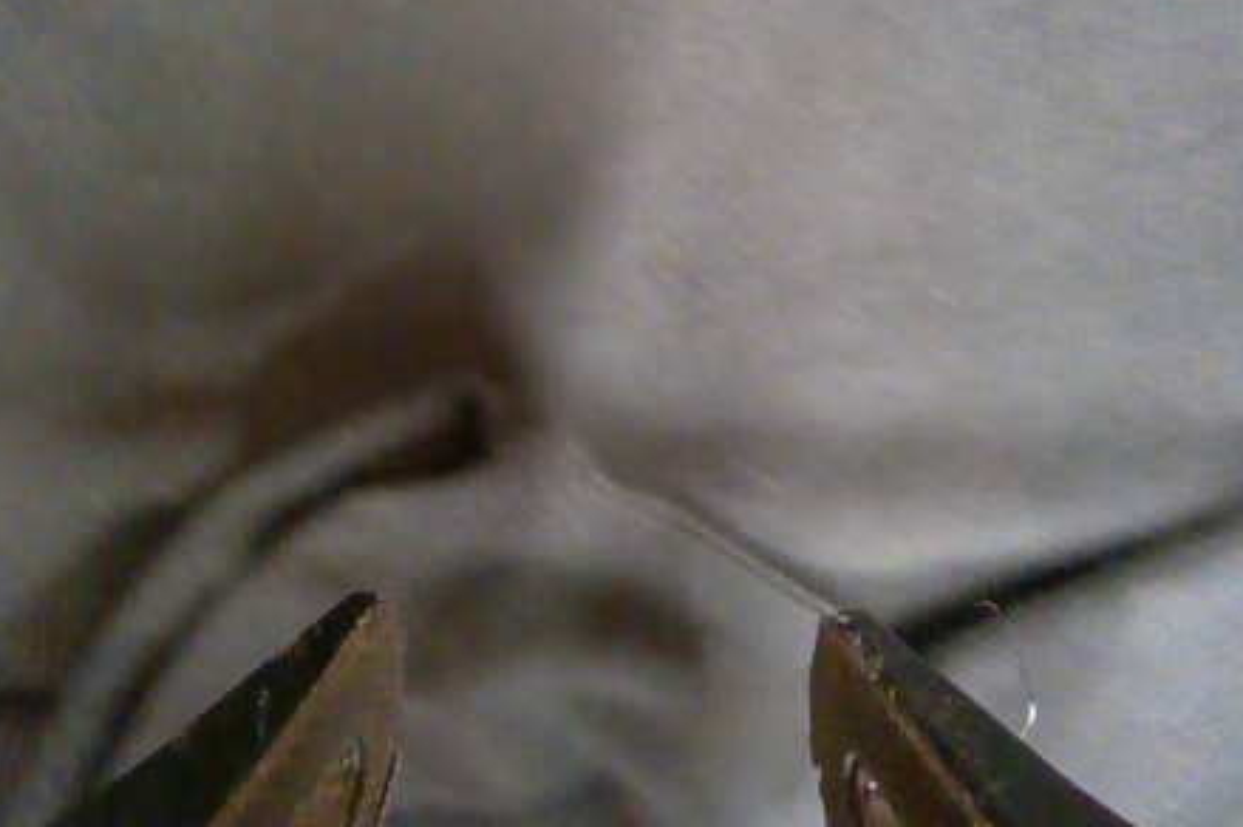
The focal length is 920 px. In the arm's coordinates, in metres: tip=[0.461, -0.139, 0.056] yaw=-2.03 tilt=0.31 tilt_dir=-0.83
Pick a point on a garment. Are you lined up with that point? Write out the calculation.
Garment: pixel (910, 148)
Spot straight below the gripper: (566, 452)
Gap right in the picture ≈ 0.058 m
Gap up in the picture ≈ 0.052 m
Picture right, in the arm's axes = (cos(yaw), sin(yaw)) = (cos(-2.03), sin(-2.03)) = (-0.443, -0.896)
Picture up, in the arm's axes = (-sin(yaw), cos(yaw)) = (0.896, -0.443)
Move = gap right · picture right + gap up · picture up = 0.058 · (-0.443, -0.896) + 0.052 · (0.896, -0.443) = (0.021, -0.075) m
Goal = tip + move = (0.461, -0.139) + (0.021, -0.075) = (0.482, -0.214) m
Distance to move = √(0.021² + (-0.075)²) = 0.078 m
Lined up (within 0.02 m)? 0.078 ≥ 0.02, so no
